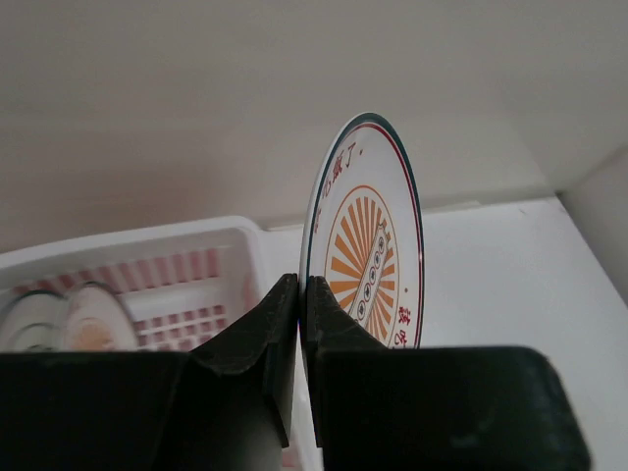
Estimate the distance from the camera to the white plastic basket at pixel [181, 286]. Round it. Somewhere near 51 centimetres.
